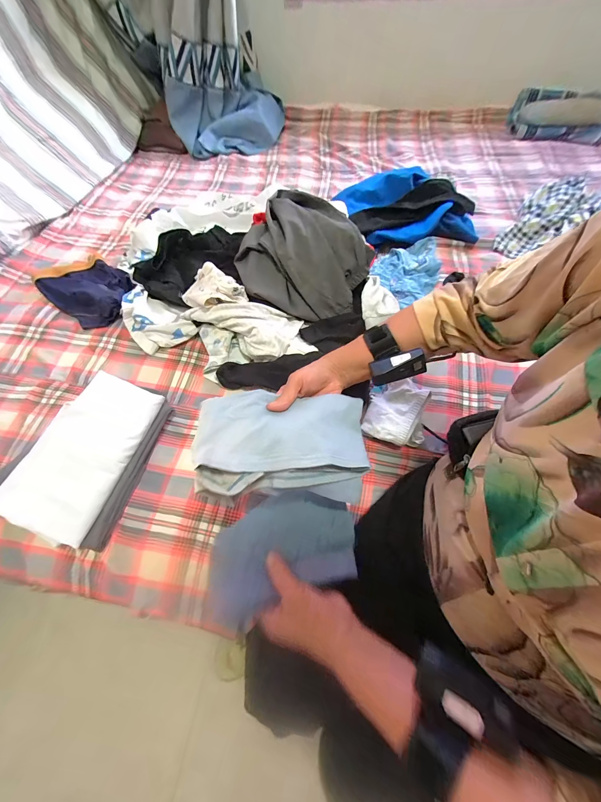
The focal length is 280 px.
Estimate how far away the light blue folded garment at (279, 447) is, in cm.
34.8
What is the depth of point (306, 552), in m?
0.34
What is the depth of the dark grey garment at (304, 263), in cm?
60.1
